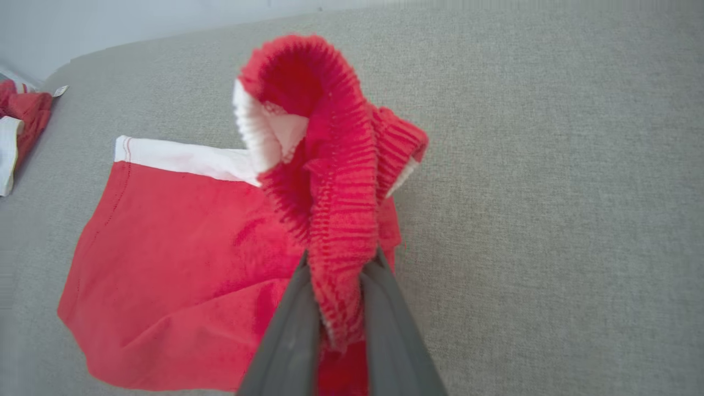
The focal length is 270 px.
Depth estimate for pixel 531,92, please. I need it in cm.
17.8 centimetres
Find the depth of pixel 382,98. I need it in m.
0.202 metres
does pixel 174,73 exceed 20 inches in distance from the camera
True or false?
false
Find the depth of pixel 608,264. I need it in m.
0.132 metres
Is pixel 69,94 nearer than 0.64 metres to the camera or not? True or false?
true
